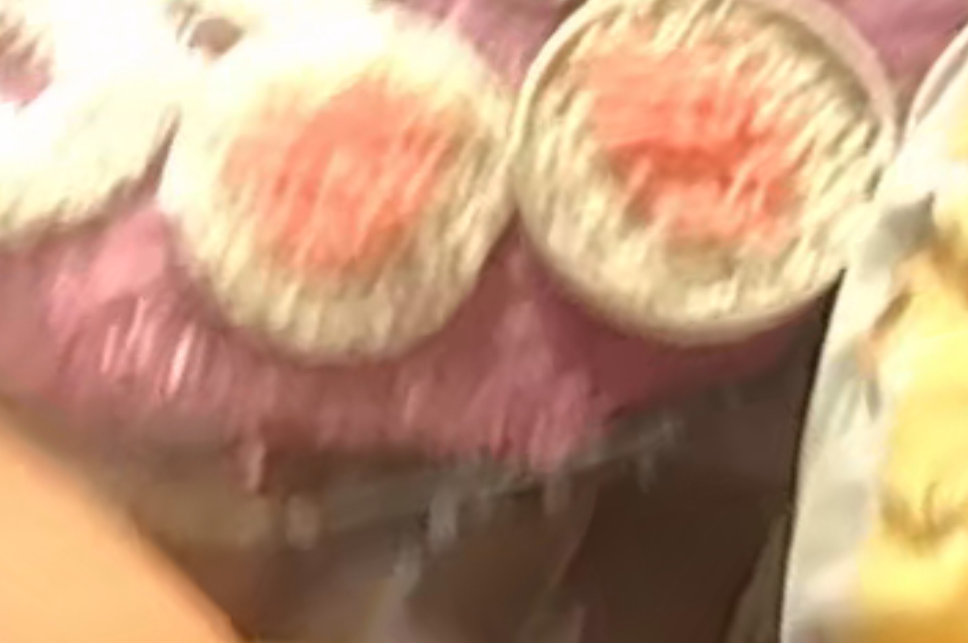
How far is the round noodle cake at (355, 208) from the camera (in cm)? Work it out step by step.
Endpoints: (332, 15), (332, 365)
Actual size ≈ 8.2 cm
Size in pixels = 365 − 15 = 350 px
Focal length ≈ 1830 px
Depth = focal length × actual size ÷ size in pixels = 1830 × 8.2 ÷ 350 = 42.9 cm
